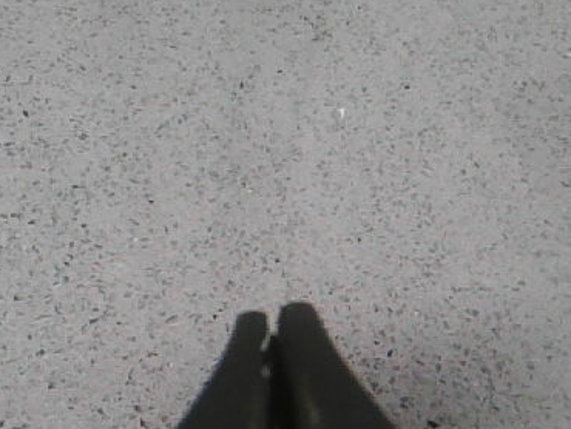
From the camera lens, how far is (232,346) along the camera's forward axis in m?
0.10

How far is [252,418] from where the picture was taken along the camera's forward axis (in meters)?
0.08

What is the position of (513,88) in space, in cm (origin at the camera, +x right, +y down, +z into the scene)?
(10.8, -6.0, 36.0)

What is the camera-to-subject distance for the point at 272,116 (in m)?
0.33

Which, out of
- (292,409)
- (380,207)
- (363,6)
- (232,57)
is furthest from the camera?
(363,6)

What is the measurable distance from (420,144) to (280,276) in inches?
3.61

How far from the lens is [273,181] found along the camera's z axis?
31.9 cm

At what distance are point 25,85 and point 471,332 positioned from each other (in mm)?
212

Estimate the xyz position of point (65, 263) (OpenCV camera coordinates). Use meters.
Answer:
(-0.084, 0.018, 0.290)

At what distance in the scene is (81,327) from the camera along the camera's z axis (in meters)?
0.28

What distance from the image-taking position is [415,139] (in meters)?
0.34

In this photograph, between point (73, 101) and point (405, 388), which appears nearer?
point (405, 388)

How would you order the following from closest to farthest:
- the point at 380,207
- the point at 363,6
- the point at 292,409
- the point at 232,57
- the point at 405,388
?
the point at 292,409 → the point at 405,388 → the point at 380,207 → the point at 232,57 → the point at 363,6

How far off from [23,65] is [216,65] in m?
0.09

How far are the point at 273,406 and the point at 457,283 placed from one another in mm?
225

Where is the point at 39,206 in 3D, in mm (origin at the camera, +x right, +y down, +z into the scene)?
(-97, -3, 300)

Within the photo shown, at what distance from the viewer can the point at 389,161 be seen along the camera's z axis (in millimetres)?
331

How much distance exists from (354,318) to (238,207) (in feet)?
0.21

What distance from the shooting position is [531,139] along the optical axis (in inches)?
13.65

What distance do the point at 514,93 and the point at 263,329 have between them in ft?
0.94

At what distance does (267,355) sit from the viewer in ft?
0.32

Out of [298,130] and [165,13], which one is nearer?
[298,130]

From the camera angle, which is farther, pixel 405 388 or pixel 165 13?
pixel 165 13
